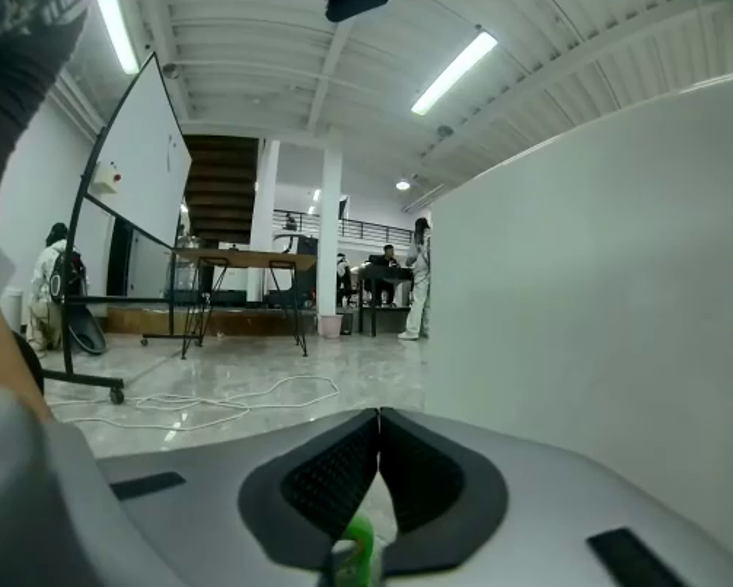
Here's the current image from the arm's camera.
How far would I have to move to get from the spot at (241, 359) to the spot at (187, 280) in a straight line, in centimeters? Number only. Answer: 240
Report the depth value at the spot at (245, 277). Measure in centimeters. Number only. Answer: 309
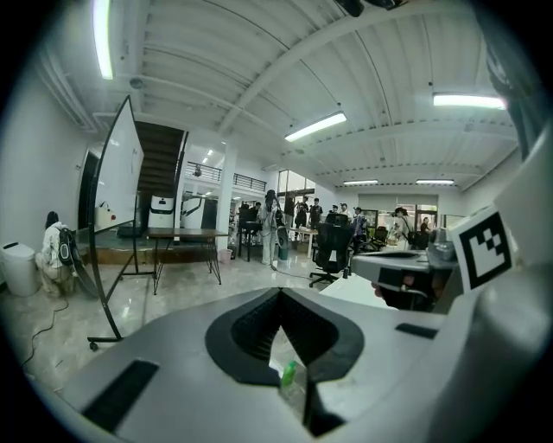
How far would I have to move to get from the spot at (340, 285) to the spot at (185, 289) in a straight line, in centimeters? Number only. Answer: 181
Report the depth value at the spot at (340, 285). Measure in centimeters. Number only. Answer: 89
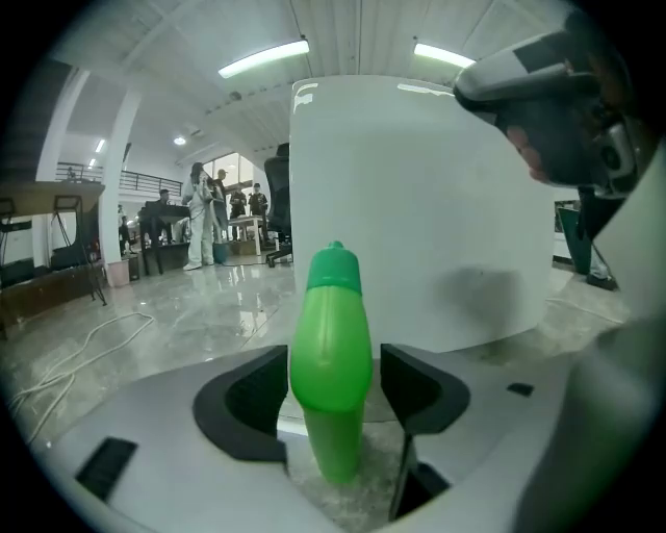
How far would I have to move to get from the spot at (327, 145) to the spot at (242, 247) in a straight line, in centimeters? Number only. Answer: 376
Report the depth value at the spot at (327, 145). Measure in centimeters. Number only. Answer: 23
